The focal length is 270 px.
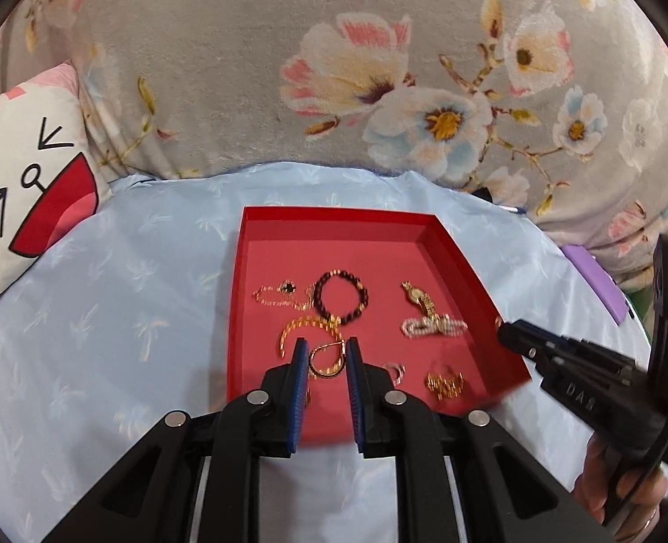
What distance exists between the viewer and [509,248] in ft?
1.26

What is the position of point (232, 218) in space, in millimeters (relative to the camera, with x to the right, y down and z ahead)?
(-132, -70, 335)

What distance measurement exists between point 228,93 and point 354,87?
185mm

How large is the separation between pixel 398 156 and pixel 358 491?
46.6 centimetres

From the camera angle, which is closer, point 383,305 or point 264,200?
point 383,305

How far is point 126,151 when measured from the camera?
13.89 inches

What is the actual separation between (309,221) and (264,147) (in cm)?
19.1

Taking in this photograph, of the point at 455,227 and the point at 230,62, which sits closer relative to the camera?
the point at 230,62

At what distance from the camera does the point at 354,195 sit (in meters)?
0.40

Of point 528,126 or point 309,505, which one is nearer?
point 309,505

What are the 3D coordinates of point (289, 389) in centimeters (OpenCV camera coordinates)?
(-1.4, 3.6, 7.8)

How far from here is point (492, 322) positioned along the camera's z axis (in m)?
0.24

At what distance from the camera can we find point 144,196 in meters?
0.34

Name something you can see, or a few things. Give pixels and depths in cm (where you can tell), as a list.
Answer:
- red tray (326, 257): 32.0 cm
- floral blanket (237, 74): 29.8 cm
- gold hoop (326, 374)
- blue sheet (126, 297): 22.9 cm
- cartoon pillow (19, 176)

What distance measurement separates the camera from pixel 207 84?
0.30m

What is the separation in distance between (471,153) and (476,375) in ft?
1.27

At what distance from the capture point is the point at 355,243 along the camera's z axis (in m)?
0.35

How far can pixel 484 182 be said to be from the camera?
482 millimetres
